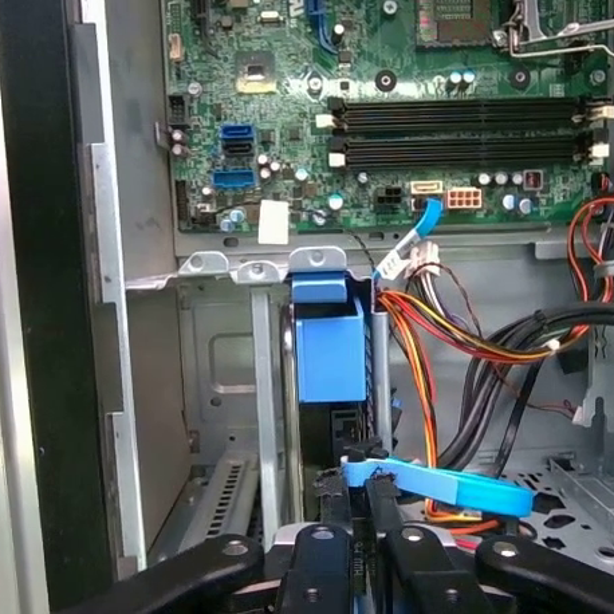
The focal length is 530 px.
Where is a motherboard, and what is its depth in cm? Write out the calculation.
Location: (351, 97)
Opposite edges: (168, 101), (607, 101)
Size in the image = 607 - 168 = 439 px
Physical size: about 23.7 cm
Distance from the camera = focal length * physical size / size in the image = 530 * 23.7 / 439 = 28.6 cm
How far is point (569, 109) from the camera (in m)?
0.29
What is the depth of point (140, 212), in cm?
23.6
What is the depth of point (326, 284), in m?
0.16
